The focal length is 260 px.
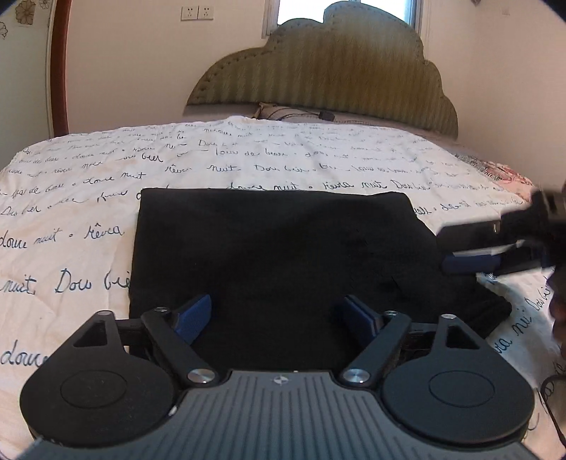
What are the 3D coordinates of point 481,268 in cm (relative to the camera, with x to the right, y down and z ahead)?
(18.1, 2.6, 18.4)

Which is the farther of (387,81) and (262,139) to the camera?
(387,81)

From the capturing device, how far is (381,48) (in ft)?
4.14

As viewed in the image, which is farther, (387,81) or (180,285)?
(387,81)

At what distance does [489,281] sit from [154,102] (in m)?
1.48

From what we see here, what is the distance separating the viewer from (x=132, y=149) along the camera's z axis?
15.06 inches

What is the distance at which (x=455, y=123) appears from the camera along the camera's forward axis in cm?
179.9

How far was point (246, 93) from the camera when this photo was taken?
48.13 inches

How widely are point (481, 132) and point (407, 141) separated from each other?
1.83 meters

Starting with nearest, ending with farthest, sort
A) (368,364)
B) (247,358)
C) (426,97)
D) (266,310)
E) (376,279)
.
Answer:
(368,364), (247,358), (266,310), (376,279), (426,97)

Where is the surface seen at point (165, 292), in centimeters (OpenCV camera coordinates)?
(-6.8, 3.1, 14.3)

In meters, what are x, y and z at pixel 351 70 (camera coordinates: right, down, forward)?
(0.435, -1.025, 1.307)

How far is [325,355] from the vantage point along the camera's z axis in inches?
4.76

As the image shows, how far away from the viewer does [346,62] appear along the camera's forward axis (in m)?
1.27

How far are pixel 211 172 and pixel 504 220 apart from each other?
315mm

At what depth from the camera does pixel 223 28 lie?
3.311ft

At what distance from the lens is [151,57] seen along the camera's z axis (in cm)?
98.1

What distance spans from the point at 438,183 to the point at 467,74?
7.472 ft

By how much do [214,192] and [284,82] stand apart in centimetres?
131.2

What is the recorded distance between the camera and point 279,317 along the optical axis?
0.14 m

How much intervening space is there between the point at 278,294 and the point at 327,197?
11.7cm

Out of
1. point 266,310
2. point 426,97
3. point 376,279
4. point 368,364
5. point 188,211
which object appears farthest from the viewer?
point 426,97

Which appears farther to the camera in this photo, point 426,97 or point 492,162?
point 426,97
